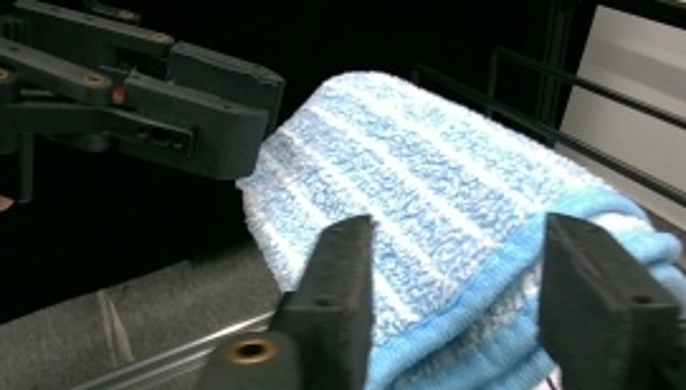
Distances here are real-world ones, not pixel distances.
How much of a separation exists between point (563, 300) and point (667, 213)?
1.580m

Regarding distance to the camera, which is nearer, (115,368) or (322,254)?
(322,254)

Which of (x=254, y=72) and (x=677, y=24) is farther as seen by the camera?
(x=677, y=24)

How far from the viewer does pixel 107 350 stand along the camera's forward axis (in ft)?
4.390

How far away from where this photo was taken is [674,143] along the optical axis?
4.373ft

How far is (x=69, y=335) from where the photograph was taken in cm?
138.6

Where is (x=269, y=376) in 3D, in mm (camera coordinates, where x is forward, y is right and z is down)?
(66, -9, 22)

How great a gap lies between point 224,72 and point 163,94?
0.135ft

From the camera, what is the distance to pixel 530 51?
4.253ft

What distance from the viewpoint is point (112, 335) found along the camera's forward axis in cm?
137.5

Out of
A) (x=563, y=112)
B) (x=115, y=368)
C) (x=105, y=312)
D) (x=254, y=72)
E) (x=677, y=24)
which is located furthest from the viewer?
(x=563, y=112)

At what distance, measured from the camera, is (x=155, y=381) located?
1250 millimetres

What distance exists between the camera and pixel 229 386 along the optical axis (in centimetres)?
6.5

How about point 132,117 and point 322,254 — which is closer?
point 322,254

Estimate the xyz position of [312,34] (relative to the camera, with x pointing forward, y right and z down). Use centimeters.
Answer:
(123.2, -6.1, -34.8)

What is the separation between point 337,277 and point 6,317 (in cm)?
147.6

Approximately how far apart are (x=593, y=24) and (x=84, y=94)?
158.1 cm

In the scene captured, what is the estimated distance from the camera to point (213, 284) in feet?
4.909

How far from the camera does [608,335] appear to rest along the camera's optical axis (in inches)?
2.65

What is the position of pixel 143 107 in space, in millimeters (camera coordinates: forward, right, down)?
(175, -59, -26)

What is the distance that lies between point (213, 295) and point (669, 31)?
52.18 inches

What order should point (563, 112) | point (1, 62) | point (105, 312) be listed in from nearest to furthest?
point (1, 62)
point (105, 312)
point (563, 112)

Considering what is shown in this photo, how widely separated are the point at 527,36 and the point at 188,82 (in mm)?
1235
